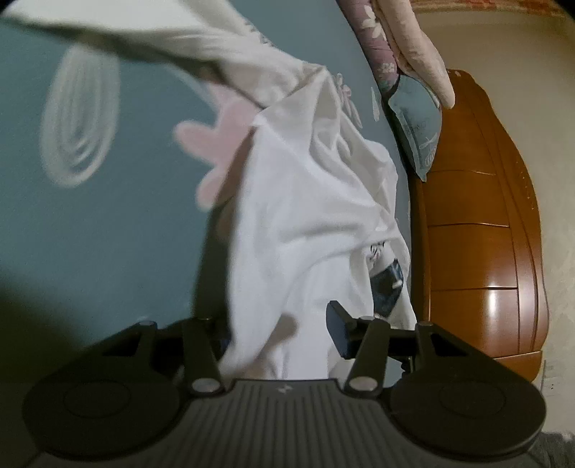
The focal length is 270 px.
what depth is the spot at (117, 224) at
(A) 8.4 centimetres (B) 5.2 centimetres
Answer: A
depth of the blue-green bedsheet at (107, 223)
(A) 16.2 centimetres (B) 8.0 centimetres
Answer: B
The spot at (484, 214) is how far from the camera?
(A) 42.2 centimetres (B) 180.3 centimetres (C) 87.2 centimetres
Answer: C
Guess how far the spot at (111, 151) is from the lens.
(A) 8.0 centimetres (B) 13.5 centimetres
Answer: A
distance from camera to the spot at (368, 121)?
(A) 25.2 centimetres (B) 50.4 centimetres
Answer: B
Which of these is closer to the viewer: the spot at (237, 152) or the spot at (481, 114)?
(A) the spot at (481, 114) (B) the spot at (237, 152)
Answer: B
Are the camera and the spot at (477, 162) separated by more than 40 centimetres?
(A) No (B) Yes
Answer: B
